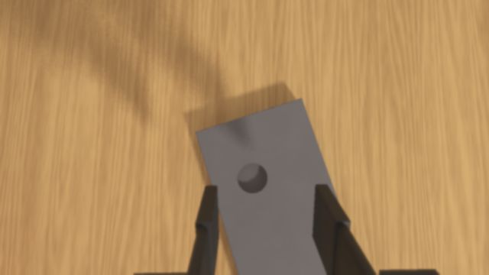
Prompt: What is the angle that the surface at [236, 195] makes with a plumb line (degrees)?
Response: 90

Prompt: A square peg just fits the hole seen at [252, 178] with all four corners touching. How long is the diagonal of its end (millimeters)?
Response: 18

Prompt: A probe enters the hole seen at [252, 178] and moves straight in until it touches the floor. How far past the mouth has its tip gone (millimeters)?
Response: 6

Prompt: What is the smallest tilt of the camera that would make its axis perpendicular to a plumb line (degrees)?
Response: 82

